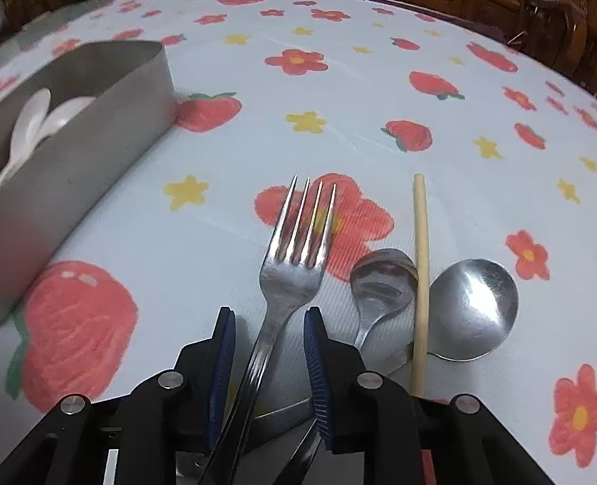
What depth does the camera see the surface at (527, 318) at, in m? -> 0.134
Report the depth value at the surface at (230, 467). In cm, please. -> 9.3
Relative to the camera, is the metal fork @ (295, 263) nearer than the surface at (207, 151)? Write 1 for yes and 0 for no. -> 1
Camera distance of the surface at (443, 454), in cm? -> 6.2
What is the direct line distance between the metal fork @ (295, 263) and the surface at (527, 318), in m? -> 0.124
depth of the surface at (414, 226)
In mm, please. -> 162
